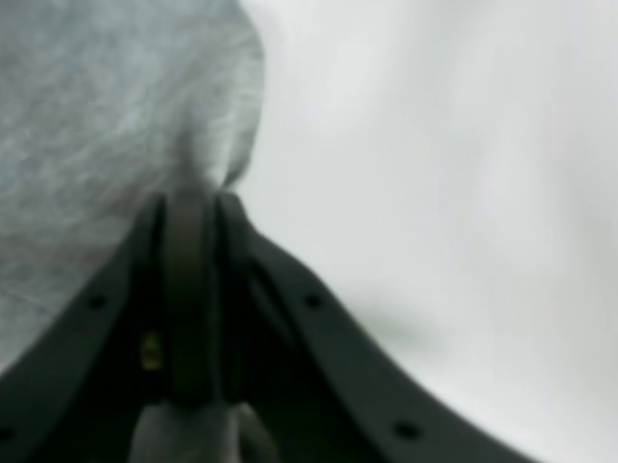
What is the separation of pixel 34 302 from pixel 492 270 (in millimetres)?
119

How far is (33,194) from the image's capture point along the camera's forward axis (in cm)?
11.5

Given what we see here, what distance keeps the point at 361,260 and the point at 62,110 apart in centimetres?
8.7

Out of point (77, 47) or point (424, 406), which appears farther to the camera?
point (77, 47)

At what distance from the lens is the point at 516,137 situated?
145 mm

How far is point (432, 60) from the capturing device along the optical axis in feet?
0.472

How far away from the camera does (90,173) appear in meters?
0.117

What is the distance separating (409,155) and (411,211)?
0.049 feet

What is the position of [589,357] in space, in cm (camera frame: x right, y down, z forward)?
(7.0, 3.3, 14.3)

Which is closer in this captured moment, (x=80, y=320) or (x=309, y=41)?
(x=80, y=320)

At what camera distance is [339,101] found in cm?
14.1

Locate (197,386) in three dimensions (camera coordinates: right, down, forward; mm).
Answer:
(-22, 30, 93)

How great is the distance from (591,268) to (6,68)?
0.524 feet

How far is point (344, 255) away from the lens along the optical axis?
0.138m

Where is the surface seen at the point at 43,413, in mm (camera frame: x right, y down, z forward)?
(-32, 22, 55)

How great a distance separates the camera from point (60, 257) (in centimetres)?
11.6

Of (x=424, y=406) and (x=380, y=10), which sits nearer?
(x=424, y=406)

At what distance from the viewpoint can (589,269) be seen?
14.5 centimetres

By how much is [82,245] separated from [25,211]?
0.017 m

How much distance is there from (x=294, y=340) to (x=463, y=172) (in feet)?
0.274

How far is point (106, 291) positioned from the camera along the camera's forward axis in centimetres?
8.1
